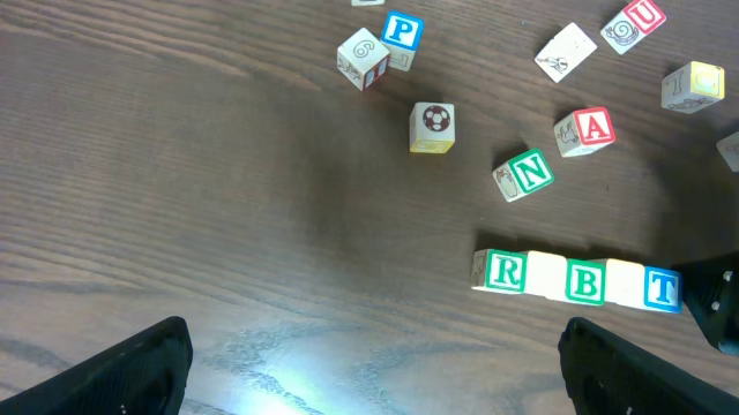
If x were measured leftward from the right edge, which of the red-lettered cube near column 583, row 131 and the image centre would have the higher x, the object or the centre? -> the centre
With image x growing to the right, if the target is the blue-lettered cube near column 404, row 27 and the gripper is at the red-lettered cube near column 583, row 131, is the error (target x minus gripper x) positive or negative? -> negative
